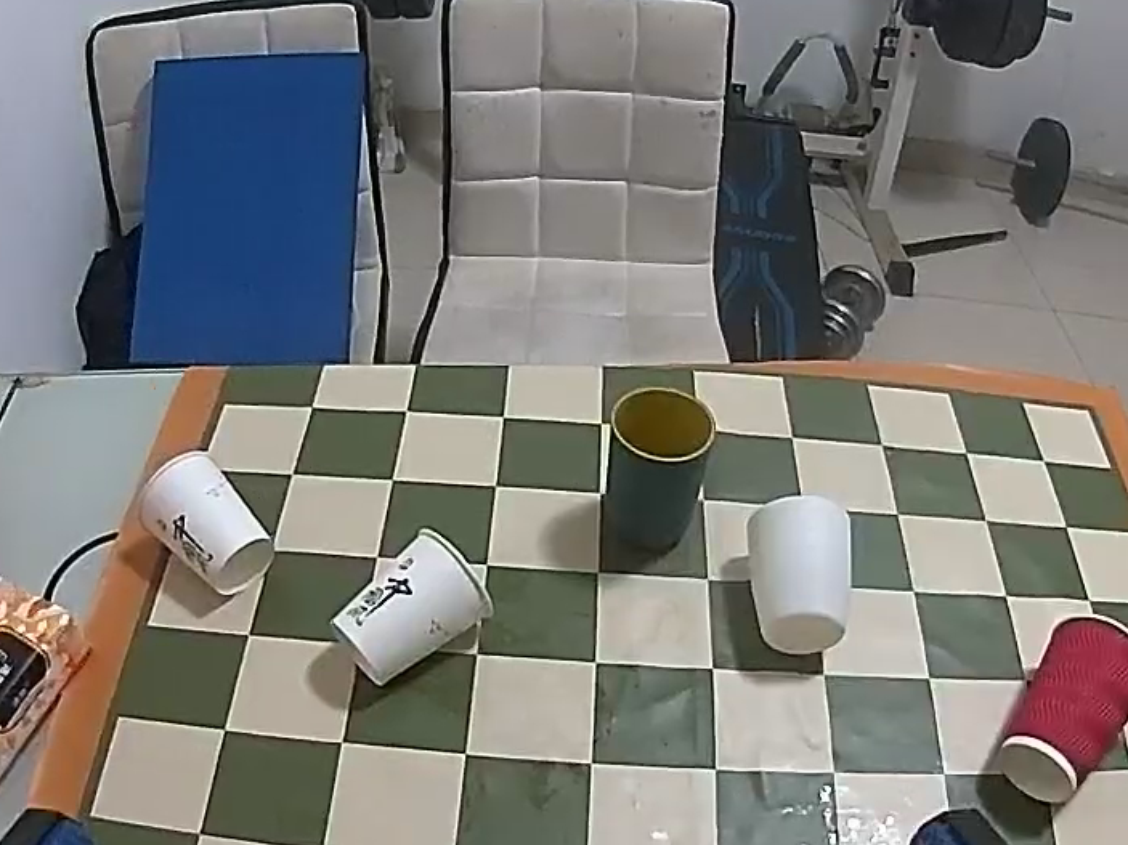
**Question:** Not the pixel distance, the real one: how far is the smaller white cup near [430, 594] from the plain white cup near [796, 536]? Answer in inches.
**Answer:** 9.6 in or so.

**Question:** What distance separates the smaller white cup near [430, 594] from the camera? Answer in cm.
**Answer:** 61.6 cm or so.

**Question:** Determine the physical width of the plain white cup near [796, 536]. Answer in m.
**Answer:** 0.066 m

